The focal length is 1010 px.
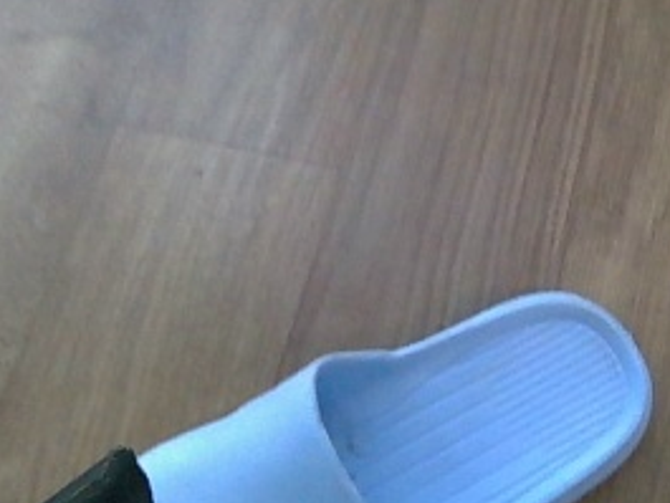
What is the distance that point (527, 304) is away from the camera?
0.417 metres

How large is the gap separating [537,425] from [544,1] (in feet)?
0.728

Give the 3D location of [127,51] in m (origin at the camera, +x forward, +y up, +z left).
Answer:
(0.512, 0.098, 0.100)

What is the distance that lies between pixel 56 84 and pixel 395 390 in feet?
0.753

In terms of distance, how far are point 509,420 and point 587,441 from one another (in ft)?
0.108

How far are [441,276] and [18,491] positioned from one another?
19.8 cm

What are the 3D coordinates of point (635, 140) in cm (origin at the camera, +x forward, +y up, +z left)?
(47.1, 5.3, -14.4)

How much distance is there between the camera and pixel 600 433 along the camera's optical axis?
40.2 cm

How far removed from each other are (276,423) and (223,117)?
7.09 inches

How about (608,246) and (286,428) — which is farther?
(608,246)

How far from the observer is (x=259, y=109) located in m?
0.493

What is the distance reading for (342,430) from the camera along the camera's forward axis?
1.338 feet

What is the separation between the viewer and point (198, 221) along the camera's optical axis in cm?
47.3

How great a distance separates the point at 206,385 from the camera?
44.0 centimetres

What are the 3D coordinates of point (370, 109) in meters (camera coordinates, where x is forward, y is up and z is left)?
(0.489, 0.068, -0.018)

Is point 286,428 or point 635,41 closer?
point 286,428

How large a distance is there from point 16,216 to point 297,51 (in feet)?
0.500

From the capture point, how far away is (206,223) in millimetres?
472

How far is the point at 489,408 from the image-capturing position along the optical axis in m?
0.413

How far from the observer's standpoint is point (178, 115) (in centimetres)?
49.5
